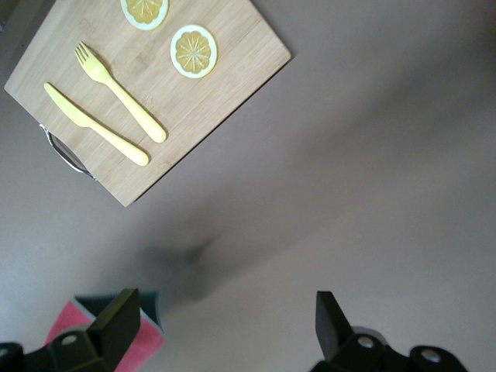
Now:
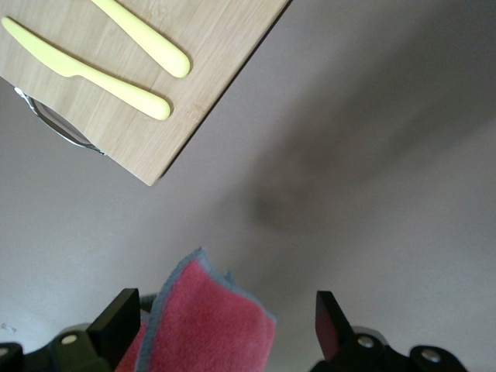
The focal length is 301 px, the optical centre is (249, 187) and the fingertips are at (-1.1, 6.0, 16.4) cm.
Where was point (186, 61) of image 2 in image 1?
[163, 134]
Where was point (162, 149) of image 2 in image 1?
[138, 184]
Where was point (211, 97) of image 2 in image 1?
[177, 157]
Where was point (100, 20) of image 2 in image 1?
[111, 98]
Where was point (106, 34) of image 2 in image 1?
[114, 106]
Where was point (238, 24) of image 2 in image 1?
[200, 119]
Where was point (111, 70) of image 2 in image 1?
[112, 128]
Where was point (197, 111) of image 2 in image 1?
[166, 164]
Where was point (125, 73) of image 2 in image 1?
[121, 131]
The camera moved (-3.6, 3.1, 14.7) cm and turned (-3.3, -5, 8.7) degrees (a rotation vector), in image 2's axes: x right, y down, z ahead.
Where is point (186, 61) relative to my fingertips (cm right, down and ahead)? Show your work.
In image 1: (163, 134)
Lens distortion: small
With the camera's turn undone = (163, 134) rotated by (3.3, 5, -8.7) degrees = (182, 129)
Disparity in y = 129 - 61 = 68 px
Pixels from centre = 129 - 187 = -58 px
Depth = (focal length × move down - pixels from centre × move ahead) / disparity = (301 × 3.1 - (-58) × 14.7) / 68 = (933.1 - (-852.6)) / 68 = 1785.7 / 68 = 26.3 cm
Right of the camera = (x - centre x) × depth / focal length = (186 - 249) × 26.3 / 301 = -5.5 cm
Down from the camera = (y - centre y) × depth / focal length = (61 - 187) × 26.3 / 301 = -11.0 cm
Offset = (right, down, depth) - fingertips = (-5.5, -11.0, 26.3) - (-1.1, 6.0, 16.4) = (-4.4, -17.0, 9.9) cm
Between the fingers? no
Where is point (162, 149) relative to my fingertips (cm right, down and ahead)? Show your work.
In image 1: (138, 184)
Lens distortion: small
With the camera's turn undone = (138, 184) rotated by (3.3, 5, -8.7) degrees = (166, 181)
Disparity in y = 181 - 149 = 32 px
Pixels from centre = 181 - 187 = -6 px
Depth = (focal length × move down - pixels from centre × move ahead) / disparity = (301 × 3.1 - (-6) × 14.7) / 32 = (933.1 - (-88.2)) / 32 = 1021.3 / 32 = 31.9 cm
Right of the camera = (x - centre x) × depth / focal length = (162 - 249) × 31.9 / 301 = -9.2 cm
Down from the camera = (y - centre y) × depth / focal length = (149 - 187) × 31.9 / 301 = -4.0 cm
Offset = (right, down, depth) - fingertips = (-9.2, -4.0, 31.9) - (-1.1, 6.0, 16.4) = (-8.1, -10.0, 15.5) cm
Between the fingers? no
